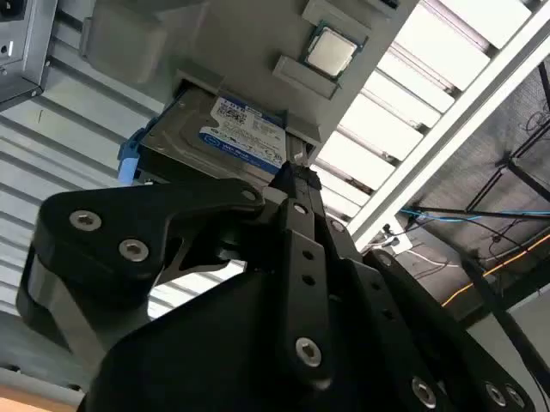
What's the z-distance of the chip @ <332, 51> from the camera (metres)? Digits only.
0.268
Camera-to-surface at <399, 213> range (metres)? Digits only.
1.338
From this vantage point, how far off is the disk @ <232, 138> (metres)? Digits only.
0.219
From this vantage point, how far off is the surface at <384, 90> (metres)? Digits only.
0.302
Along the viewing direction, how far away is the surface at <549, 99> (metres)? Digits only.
1.007
